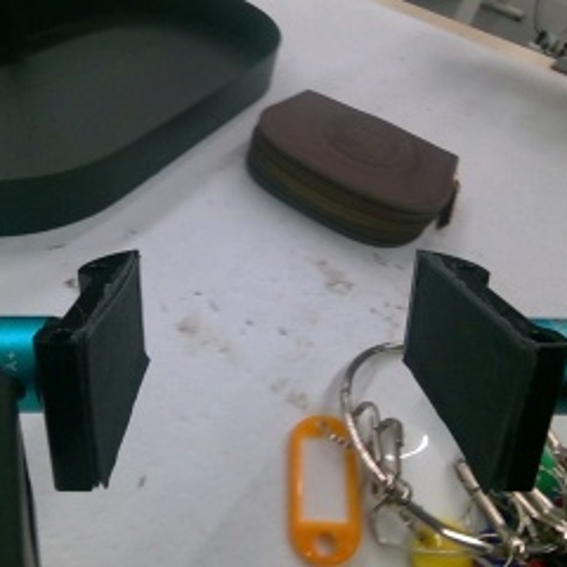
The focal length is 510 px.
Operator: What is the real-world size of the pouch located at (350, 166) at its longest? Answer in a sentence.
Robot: The longest measurement of the pouch located at (350, 166) is around 11.8 cm.
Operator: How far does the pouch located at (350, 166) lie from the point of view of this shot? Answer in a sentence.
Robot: The distance from the camera to the pouch located at (350, 166) is 25.6 cm.
